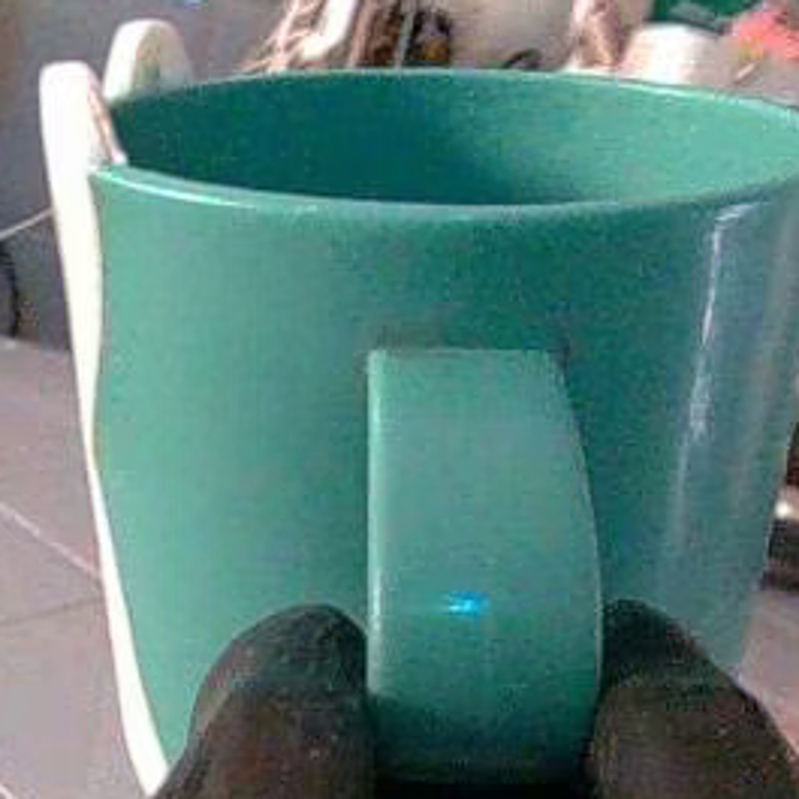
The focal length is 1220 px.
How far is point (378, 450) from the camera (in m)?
0.09
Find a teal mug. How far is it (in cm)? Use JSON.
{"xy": [438, 348], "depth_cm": 9.6}
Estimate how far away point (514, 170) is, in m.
0.18
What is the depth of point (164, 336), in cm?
10.9
